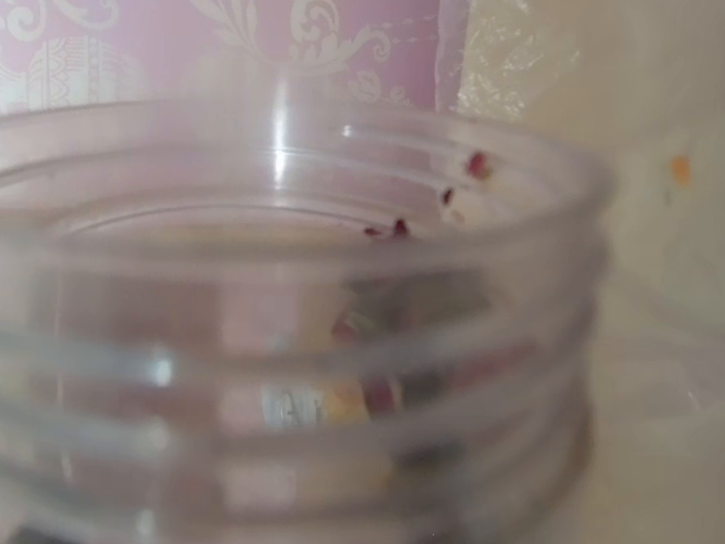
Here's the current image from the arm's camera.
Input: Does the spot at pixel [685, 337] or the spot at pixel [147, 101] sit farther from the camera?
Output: the spot at pixel [147, 101]
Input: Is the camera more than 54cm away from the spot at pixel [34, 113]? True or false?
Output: false
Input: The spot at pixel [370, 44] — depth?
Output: around 49cm
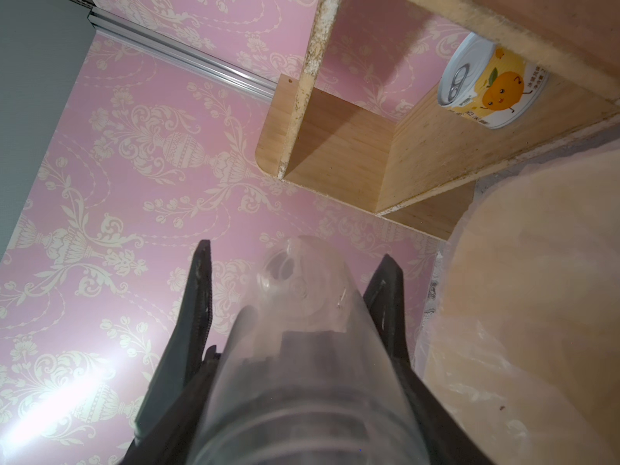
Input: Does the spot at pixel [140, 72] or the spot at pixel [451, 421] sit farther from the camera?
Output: the spot at pixel [140, 72]
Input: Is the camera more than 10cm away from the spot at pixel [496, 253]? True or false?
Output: true
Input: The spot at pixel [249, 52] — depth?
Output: around 57cm
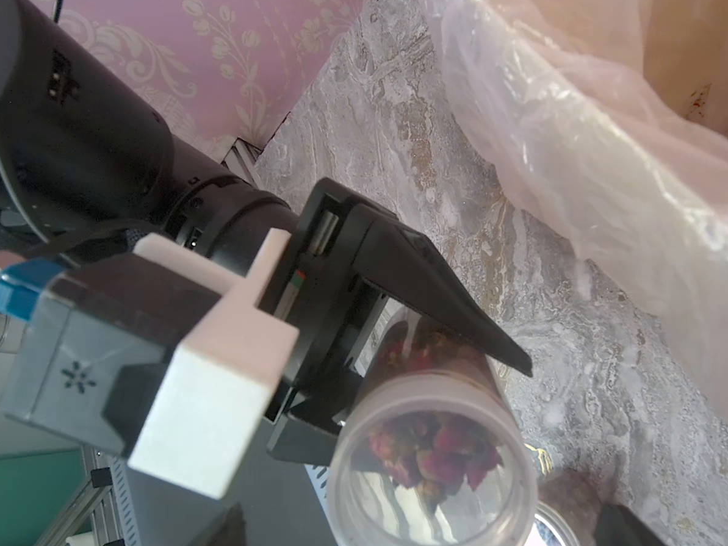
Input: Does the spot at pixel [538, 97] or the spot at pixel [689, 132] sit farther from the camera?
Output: the spot at pixel [538, 97]
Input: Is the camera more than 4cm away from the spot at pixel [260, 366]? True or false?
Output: true
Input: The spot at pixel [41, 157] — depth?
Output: around 14cm
